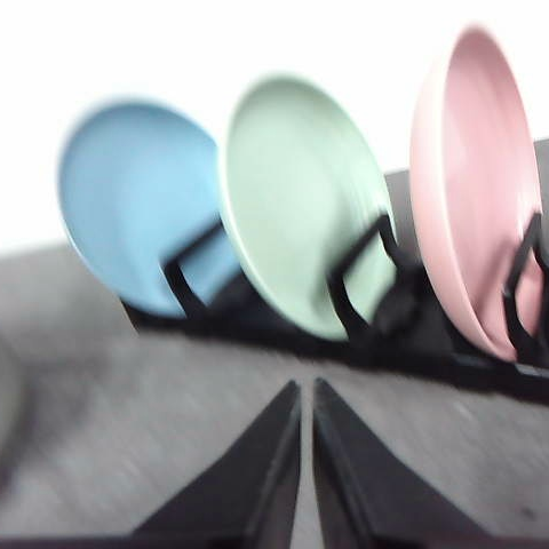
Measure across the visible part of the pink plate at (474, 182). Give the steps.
Physical span ≈ 17.5 cm
Edges: (458, 38), (493, 352)
Span in pixels = √((493 - 458)² + (352 - 38)²) = 316 px
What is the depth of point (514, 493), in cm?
26.7
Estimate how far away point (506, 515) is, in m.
0.26
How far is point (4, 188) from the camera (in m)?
0.77
